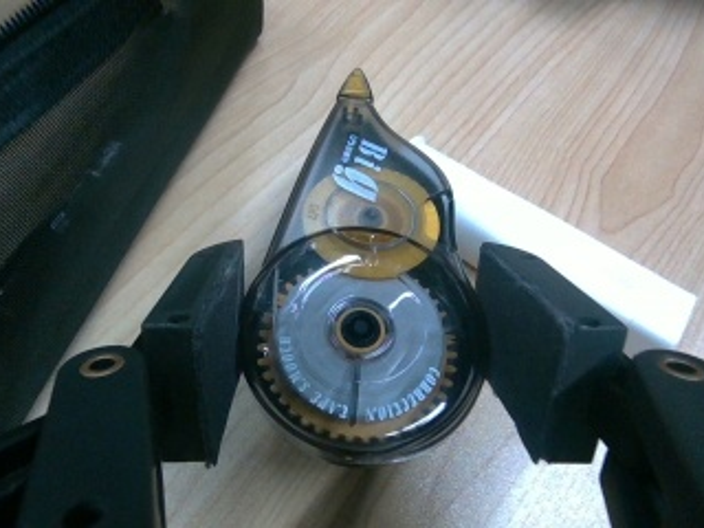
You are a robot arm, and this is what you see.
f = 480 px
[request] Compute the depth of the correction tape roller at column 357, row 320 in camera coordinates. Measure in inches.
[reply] 3.7 inches
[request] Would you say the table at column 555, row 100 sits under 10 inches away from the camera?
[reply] yes
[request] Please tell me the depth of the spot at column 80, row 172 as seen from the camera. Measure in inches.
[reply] 4.2 inches
